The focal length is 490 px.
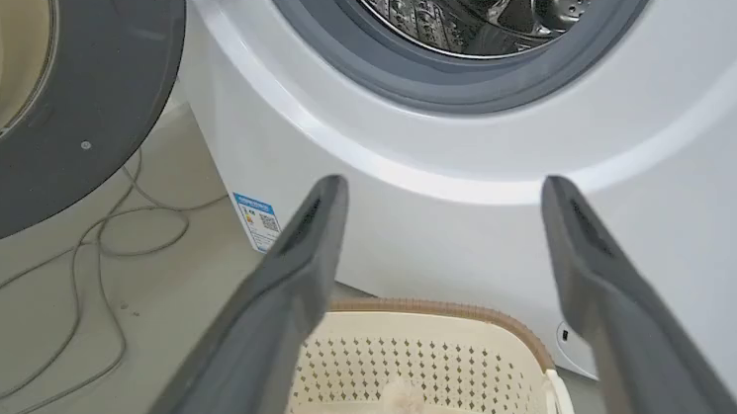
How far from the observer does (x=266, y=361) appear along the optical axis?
7.5cm

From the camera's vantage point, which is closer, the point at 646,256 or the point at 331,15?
the point at 646,256

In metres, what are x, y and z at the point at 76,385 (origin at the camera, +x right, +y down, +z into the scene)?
(-0.353, 0.216, 0.659)

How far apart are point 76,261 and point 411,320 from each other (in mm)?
624

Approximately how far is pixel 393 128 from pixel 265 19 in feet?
0.509

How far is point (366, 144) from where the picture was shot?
18.89 inches

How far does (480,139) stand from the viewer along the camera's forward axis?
0.399 m

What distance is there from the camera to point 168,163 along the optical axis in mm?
1034

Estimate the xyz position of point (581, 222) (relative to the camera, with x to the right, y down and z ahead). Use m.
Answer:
(0.041, 0.003, 0.091)

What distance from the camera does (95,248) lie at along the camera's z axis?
0.862m

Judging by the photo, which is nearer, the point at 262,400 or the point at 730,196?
the point at 262,400

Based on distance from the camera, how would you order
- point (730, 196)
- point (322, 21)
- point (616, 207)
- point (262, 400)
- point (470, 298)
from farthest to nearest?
point (470, 298), point (322, 21), point (616, 207), point (730, 196), point (262, 400)

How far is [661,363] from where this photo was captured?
66 mm

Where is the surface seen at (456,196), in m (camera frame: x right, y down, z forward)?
(0.080, -0.011, 0.435)

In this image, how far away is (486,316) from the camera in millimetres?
441

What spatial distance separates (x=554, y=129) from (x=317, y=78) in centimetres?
22.8

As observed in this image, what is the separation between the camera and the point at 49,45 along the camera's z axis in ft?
1.332

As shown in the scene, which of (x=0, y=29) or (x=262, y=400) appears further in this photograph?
(x=0, y=29)

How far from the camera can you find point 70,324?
74.1 centimetres

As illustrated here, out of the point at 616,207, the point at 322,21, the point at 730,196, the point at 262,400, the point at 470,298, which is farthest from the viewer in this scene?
the point at 470,298

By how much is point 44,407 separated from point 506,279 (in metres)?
0.569

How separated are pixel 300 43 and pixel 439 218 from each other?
0.683 ft
